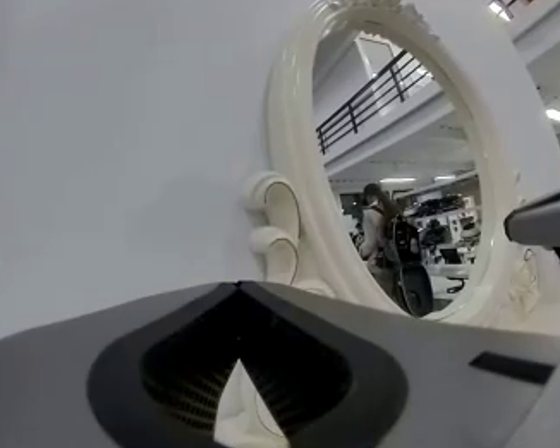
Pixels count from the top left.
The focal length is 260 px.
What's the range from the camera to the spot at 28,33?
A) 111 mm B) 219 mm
B) 219 mm
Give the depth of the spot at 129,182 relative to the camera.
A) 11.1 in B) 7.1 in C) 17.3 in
A) 11.1 in
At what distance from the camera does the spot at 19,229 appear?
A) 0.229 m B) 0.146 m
A) 0.229 m
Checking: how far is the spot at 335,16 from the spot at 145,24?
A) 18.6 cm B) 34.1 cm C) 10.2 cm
B) 34.1 cm
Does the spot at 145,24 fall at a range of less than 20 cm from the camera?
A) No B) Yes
A) No
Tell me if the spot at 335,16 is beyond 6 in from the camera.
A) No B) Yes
B) Yes
